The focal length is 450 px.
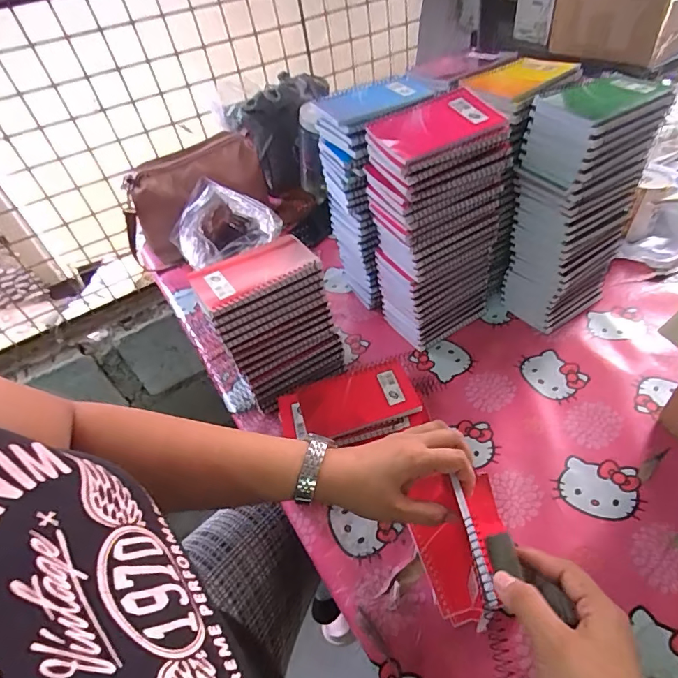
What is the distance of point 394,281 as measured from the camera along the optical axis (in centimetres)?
60.8

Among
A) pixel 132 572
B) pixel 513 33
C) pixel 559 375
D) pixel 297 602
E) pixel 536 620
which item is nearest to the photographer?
pixel 132 572

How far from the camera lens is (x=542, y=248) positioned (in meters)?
0.580

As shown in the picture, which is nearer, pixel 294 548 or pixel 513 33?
pixel 294 548

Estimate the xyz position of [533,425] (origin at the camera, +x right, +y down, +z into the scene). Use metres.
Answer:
(0.244, 0.110, 0.529)

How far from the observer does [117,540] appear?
0.237 m

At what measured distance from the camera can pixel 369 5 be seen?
1.056 metres

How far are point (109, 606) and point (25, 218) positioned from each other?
0.941 metres

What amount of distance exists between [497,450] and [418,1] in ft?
3.673

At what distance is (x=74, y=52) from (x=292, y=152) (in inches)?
15.31

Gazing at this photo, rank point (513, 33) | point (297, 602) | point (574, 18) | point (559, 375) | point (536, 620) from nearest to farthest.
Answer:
point (536, 620) < point (297, 602) < point (559, 375) < point (574, 18) < point (513, 33)

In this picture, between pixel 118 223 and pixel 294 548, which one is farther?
pixel 118 223

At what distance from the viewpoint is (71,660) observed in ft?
0.588

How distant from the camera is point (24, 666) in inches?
6.68

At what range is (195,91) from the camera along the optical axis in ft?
3.193

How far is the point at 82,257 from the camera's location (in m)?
1.031

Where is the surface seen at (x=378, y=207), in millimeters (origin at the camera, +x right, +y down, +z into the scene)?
(53, -156, 560)

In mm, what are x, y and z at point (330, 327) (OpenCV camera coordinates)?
(-6, -11, 572)

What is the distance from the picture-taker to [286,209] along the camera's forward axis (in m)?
0.991

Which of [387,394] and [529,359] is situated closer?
[387,394]

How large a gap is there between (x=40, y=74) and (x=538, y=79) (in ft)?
2.604

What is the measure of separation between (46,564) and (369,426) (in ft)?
1.086

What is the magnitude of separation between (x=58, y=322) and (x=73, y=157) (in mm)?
361
